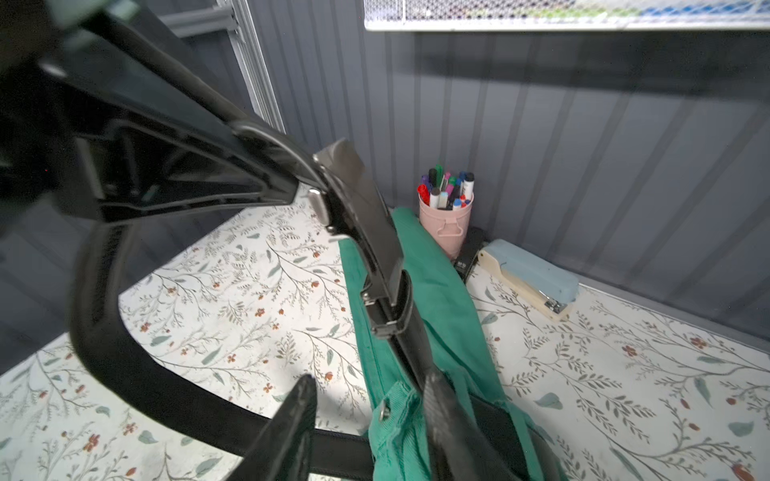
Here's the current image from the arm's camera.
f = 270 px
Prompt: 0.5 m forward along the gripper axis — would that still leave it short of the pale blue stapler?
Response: no

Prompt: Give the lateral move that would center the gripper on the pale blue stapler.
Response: right 0.254 m

